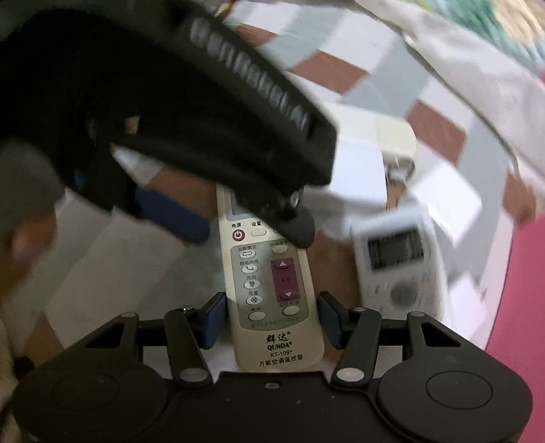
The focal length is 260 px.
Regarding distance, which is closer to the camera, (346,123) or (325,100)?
(346,123)

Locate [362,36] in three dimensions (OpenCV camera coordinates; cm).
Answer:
(11.1, -23.2, 25.8)

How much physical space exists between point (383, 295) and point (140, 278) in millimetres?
163

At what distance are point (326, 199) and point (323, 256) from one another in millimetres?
38

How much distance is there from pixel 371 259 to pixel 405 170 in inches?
3.34

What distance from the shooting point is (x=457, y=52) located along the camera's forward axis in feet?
0.639

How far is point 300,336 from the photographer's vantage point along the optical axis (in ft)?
0.390

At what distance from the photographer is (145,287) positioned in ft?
0.550

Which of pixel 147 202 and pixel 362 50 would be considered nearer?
pixel 147 202

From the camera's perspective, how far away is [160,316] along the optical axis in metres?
0.159

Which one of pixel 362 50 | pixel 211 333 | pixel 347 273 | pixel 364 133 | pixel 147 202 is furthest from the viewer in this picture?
pixel 362 50

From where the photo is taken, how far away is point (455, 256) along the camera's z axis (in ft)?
0.559

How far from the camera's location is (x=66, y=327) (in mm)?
154

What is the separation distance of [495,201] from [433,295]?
0.153 meters

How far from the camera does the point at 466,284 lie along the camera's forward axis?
14.2cm

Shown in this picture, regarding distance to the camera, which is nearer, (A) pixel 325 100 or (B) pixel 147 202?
(B) pixel 147 202

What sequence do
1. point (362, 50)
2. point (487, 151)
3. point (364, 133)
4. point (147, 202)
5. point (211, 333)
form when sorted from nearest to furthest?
point (211, 333), point (147, 202), point (364, 133), point (487, 151), point (362, 50)

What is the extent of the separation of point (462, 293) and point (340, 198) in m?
0.106

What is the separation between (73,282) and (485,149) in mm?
421

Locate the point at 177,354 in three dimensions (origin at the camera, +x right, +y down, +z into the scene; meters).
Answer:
(-0.026, 0.036, 0.062)

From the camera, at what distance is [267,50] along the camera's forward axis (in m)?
0.278

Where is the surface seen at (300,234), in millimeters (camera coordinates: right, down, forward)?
(11, 5, 107)

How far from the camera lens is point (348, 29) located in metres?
0.261
